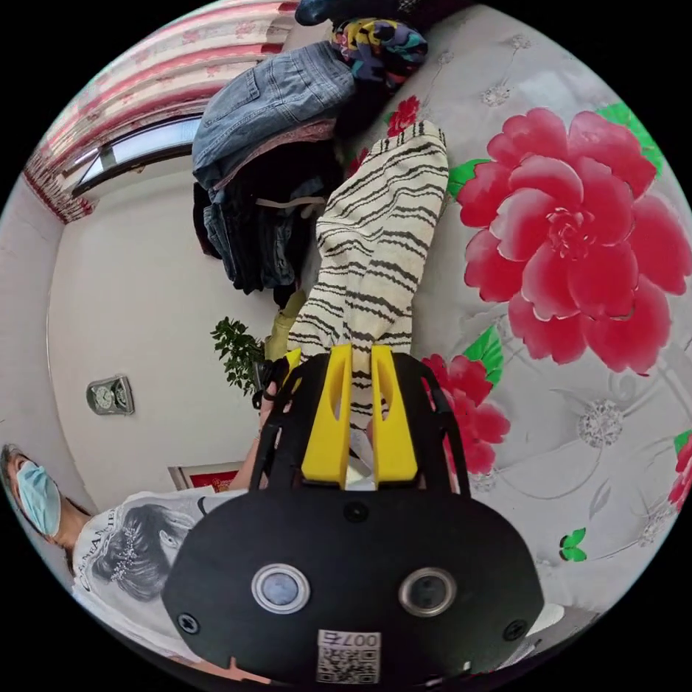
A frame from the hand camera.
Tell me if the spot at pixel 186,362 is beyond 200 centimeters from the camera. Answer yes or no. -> no
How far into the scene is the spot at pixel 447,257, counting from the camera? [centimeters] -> roughly 16.6 centimeters
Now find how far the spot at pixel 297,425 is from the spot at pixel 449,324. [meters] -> roughly 0.164 meters
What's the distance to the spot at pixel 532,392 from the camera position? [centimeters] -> roughly 10.8 centimeters
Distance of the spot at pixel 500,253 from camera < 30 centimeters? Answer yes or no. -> yes
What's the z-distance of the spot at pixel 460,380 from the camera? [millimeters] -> roughly 174 millimeters
